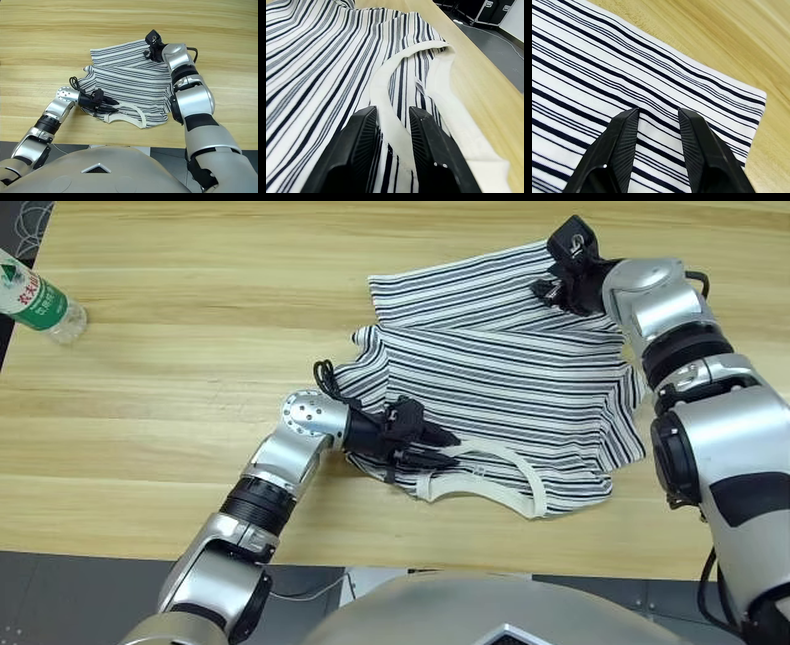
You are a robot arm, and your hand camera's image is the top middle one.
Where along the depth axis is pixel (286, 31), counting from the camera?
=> 0.165m
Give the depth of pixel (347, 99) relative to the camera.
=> 0.116m
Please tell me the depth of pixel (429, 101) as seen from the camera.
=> 0.124m
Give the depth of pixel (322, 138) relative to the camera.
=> 0.091m
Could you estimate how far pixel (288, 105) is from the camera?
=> 0.100m
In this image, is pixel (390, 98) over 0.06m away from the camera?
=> yes
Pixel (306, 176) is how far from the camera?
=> 0.077m
